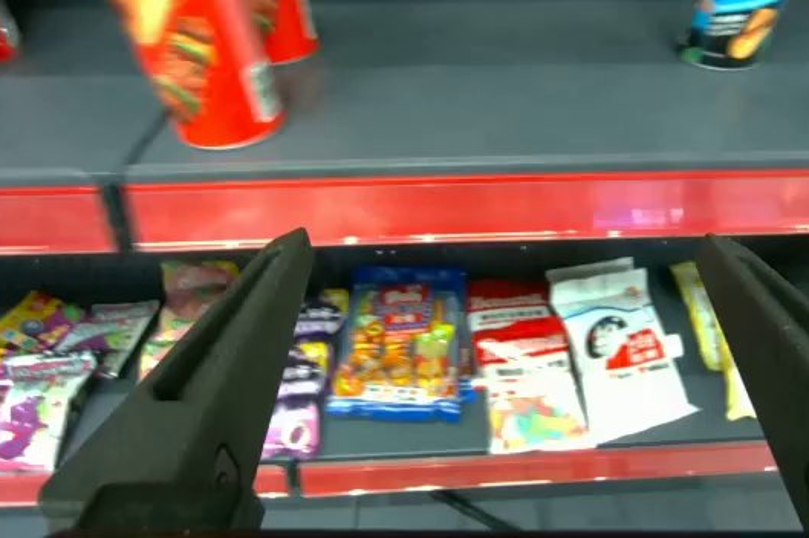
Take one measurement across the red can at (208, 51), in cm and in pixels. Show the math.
Real span ≈ 6.6 cm
Edges: (152, 78), (256, 30)
Span in pixels = √((256 − 152)² + (78 − 30)²) = 115 px
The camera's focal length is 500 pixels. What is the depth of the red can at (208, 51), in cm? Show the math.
Depth = focal length × real span / span in pixels = 500 × 6.6 / 115 = 28.7 cm
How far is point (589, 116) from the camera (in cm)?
34.6
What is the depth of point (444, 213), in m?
0.306
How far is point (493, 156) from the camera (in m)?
0.308
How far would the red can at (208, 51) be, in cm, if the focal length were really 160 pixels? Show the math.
Depth = focal length × real span / span in pixels = 160 × 6.6 / 115 = 9.2 cm
